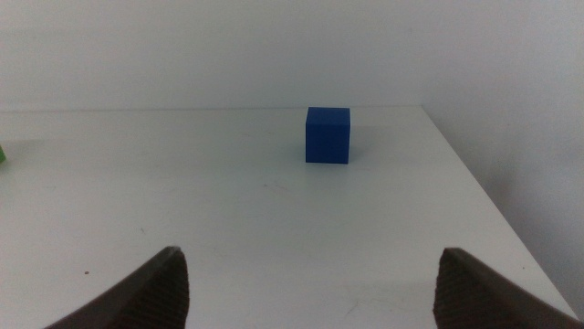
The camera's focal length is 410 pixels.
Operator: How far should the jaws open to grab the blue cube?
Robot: 49 mm
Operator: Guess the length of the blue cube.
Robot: 70 mm
